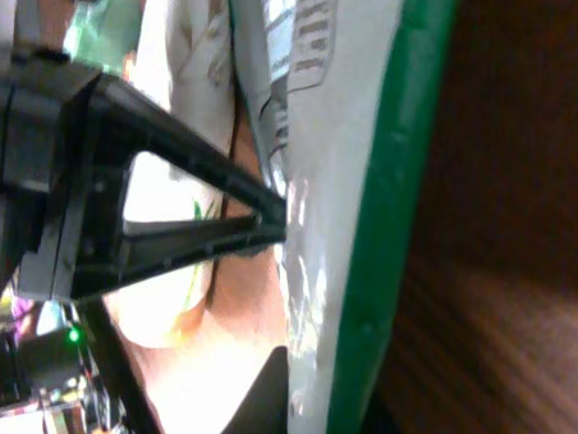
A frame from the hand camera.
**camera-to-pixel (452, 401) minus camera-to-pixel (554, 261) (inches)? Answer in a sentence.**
Along the viewing axis, pixel (452, 401) lies beyond pixel (554, 261) by 1.1 in.

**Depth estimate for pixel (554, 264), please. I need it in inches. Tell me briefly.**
Pixel (554, 264) appears at a camera distance of 3.6 in.

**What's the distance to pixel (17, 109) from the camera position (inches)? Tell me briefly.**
From the lens, pixel (17, 109) is about 3.4 in away.

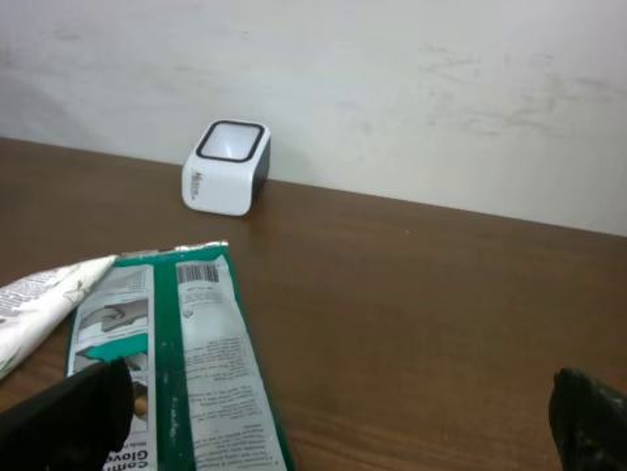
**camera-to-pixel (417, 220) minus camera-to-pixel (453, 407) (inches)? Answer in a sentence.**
Along the viewing axis, pixel (417, 220) lies beyond pixel (453, 407) by 10.6 in.

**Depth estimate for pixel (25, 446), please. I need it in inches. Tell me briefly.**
Pixel (25, 446) appears at a camera distance of 2.7 in.

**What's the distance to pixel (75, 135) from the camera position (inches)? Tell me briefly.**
From the lens, pixel (75, 135) is about 28.4 in away.

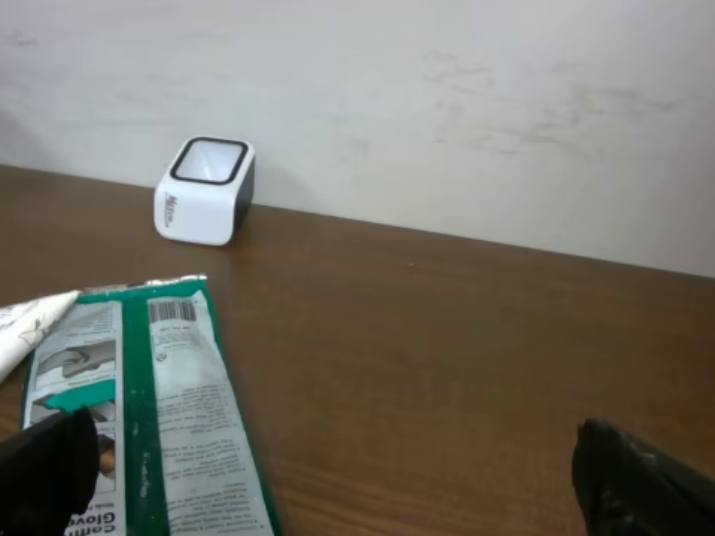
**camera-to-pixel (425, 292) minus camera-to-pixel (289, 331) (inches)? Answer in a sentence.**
Along the viewing axis, pixel (425, 292) lies beyond pixel (289, 331) by 3.4 in.

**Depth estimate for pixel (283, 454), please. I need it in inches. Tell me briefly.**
Pixel (283, 454) appears at a camera distance of 11.8 in.

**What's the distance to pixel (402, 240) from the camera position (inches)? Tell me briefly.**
From the lens, pixel (402, 240) is about 23.9 in away.

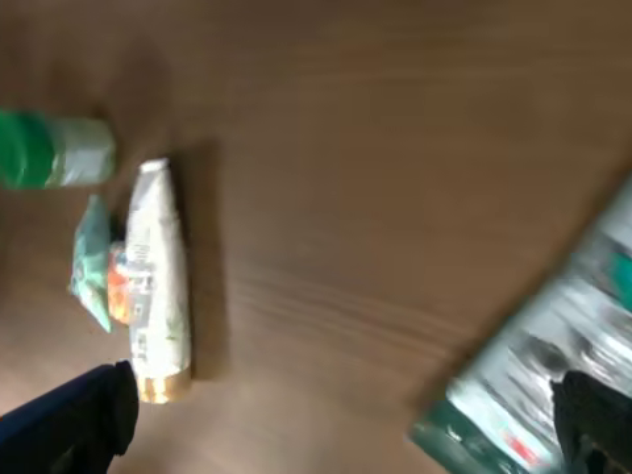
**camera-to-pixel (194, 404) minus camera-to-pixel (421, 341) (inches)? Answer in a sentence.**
Along the viewing axis, pixel (194, 404) lies beyond pixel (421, 341) by 5.7 in.

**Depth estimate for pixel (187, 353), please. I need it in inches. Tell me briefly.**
Pixel (187, 353) appears at a camera distance of 15.6 in.

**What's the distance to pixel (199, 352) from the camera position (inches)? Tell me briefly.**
From the lens, pixel (199, 352) is about 16.1 in away.

